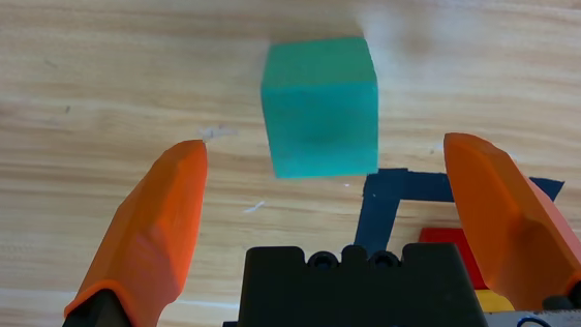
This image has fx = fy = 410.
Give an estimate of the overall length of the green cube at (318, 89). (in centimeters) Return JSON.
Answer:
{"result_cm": 5.5}
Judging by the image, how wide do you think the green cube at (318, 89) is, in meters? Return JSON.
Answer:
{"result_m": 0.039}
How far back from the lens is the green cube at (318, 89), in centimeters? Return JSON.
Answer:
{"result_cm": 13.8}
